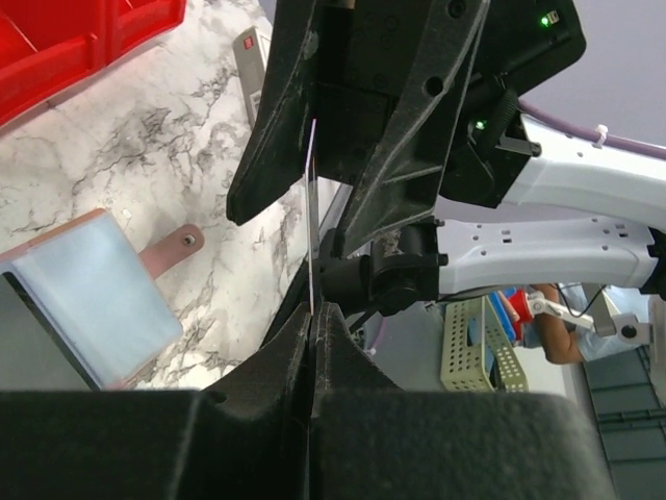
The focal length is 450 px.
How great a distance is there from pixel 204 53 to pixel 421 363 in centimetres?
55.2

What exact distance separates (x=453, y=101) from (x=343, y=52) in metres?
0.059

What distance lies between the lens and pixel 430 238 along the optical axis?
1.480 feet

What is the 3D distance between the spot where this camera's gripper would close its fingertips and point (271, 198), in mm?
82

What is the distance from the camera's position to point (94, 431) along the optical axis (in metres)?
0.032

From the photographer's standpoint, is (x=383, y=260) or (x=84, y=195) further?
(x=383, y=260)

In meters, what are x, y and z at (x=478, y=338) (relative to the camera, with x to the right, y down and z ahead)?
(0.264, 0.160, 0.816)

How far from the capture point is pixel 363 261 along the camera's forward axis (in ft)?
1.608

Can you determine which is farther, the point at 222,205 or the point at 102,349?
the point at 222,205

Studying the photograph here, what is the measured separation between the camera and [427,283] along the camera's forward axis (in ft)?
1.455

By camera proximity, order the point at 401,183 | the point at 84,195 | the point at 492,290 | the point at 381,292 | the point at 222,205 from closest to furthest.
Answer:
1. the point at 401,183
2. the point at 84,195
3. the point at 222,205
4. the point at 381,292
5. the point at 492,290

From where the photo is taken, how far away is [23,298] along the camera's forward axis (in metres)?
0.241

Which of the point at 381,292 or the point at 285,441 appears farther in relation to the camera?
the point at 381,292

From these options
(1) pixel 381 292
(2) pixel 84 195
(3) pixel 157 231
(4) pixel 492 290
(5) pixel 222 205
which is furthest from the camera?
(4) pixel 492 290

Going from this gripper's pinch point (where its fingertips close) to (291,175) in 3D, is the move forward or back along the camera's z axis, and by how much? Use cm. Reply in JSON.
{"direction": "forward", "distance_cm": 7.9}

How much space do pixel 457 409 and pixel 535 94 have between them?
2.242 ft

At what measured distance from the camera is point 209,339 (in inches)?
14.29

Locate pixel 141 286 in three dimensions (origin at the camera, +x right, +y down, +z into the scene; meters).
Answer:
(-0.123, 0.024, 0.288)

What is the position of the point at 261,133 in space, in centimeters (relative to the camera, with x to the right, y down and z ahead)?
(-3.0, -5.0, 19.4)

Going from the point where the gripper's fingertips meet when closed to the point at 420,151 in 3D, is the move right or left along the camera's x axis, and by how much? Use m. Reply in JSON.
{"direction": "right", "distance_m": 0.047}

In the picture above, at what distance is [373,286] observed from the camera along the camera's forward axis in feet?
1.494

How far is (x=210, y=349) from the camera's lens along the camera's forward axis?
361mm

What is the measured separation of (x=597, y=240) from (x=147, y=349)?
0.390 metres

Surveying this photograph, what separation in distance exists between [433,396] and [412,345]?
717mm

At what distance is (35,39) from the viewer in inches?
11.55

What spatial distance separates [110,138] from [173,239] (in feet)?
0.290

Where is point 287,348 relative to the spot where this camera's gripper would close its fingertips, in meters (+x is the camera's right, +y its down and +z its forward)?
(-0.004, 0.001, -0.049)
